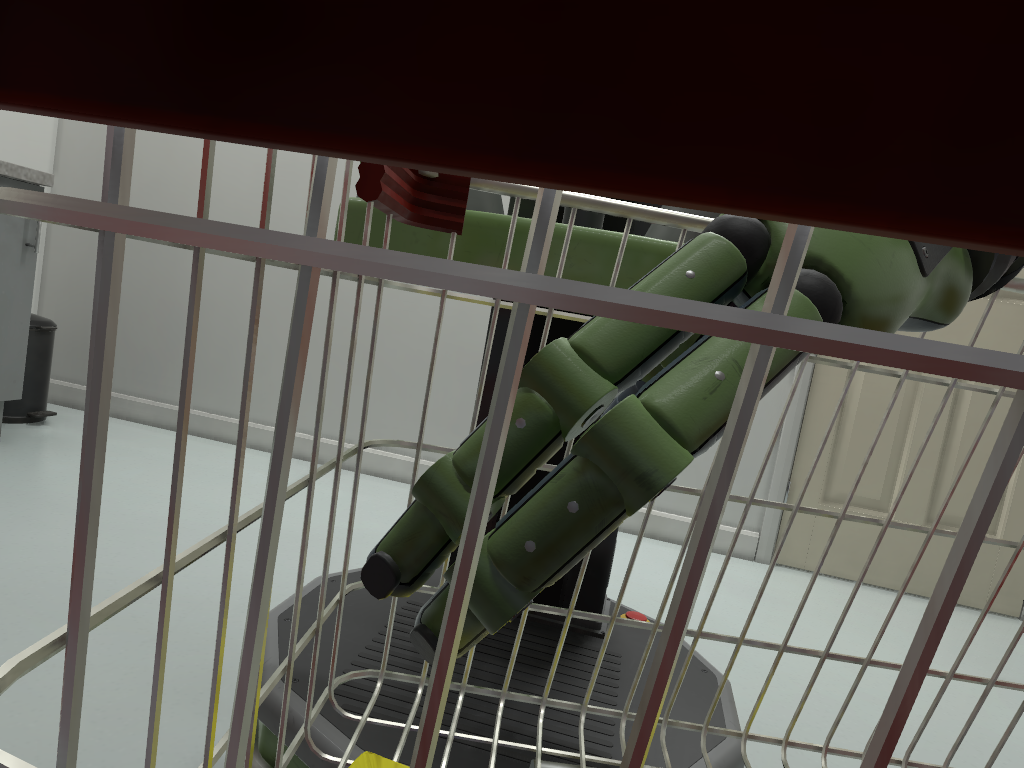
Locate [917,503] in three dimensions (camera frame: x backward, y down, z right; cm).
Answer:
(-238.9, 39.5, 133.9)

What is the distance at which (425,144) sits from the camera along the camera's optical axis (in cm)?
6.4

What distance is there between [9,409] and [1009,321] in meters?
3.383

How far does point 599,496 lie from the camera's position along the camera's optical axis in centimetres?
12.8

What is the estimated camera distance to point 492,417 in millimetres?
89

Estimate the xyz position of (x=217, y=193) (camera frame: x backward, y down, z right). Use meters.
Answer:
(-2.792, -0.735, -1.136)

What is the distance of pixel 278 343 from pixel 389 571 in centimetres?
277.9

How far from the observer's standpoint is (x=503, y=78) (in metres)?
0.063

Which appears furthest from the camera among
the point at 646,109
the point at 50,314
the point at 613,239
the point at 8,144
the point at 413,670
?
the point at 50,314

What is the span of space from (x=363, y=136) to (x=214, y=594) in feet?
5.461

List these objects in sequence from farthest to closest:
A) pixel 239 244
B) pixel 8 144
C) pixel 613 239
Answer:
pixel 8 144 > pixel 613 239 > pixel 239 244

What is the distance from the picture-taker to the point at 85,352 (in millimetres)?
2948

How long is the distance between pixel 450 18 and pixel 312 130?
0.016 metres

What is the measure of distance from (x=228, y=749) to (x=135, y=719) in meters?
1.206

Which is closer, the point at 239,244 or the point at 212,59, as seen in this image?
the point at 212,59

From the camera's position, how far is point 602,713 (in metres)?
0.392

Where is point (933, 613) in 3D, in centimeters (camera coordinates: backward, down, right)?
(-8.2, 2.6, 4.8)

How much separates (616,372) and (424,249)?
64.7cm

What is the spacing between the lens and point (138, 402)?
9.514 ft

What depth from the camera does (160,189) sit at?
2.837 m

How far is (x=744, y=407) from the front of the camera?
0.083 metres

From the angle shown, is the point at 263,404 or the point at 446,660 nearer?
the point at 446,660

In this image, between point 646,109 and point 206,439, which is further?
point 206,439
